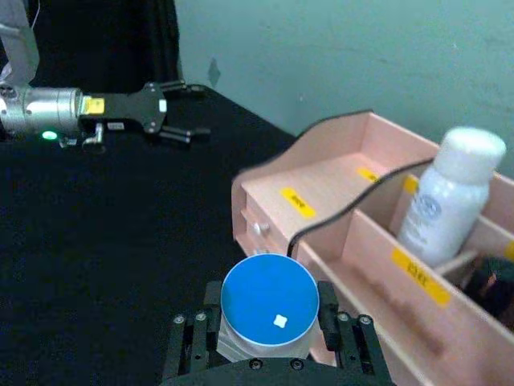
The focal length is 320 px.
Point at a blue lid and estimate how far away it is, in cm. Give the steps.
Position in the image: (270, 301)
Opposite edges: (269, 254), (269, 344)
Apparent size = 344 - 254 = 90 px
Physical size ≈ 4.2 cm
Distance = focal length * physical size / apparent size = 320 * 4.2 / 90 = 14.9 cm
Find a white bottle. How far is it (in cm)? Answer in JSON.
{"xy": [450, 199], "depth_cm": 21.1}
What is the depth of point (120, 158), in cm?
55.5
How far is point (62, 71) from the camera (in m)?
0.81
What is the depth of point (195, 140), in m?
0.38
